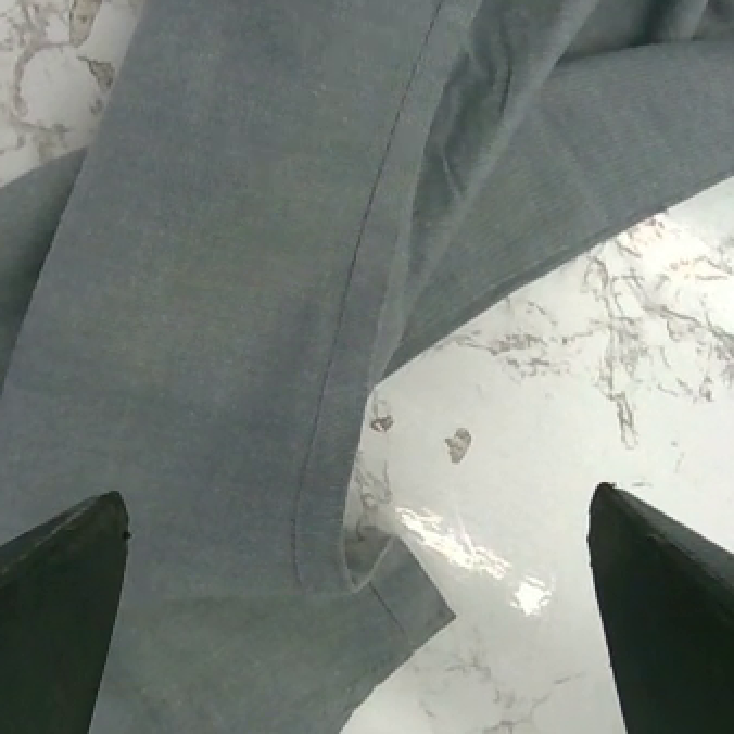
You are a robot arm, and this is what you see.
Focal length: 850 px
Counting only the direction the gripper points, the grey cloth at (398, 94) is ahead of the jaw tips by 12 centimeters.
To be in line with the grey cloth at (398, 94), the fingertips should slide 1 centimeter to the right.
